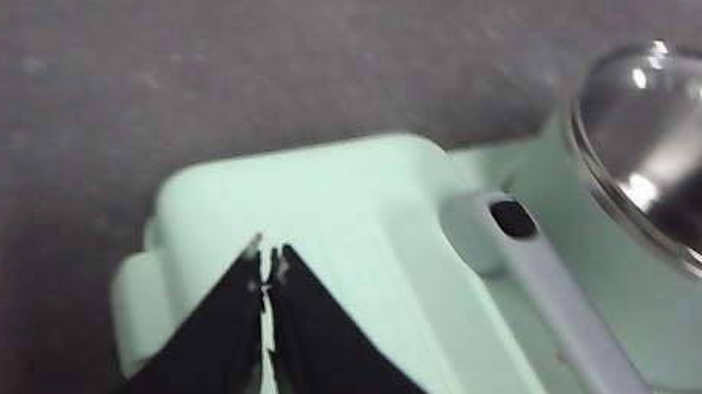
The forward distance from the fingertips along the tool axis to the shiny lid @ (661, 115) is 246 millimeters.
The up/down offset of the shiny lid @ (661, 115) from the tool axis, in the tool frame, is 68 millimeters down.
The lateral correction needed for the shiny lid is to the right.
